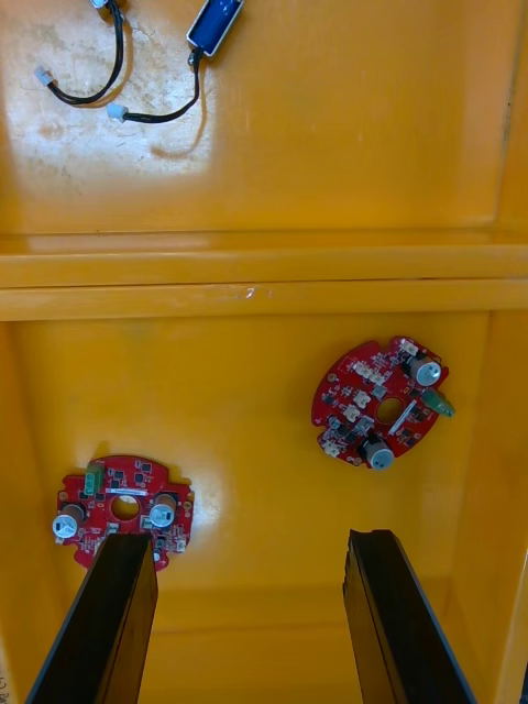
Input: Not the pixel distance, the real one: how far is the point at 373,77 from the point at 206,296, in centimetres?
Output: It's about 15.4cm.
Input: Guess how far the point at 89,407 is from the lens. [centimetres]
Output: 28.0cm, roughly.
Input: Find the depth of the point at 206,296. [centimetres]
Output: The point at 206,296 sits about 19.9cm away.
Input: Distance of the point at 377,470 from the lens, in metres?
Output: The depth is 0.277m.
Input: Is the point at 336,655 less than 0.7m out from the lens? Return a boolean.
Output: True
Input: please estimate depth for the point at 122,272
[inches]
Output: It's roughly 7.7in from the lens.
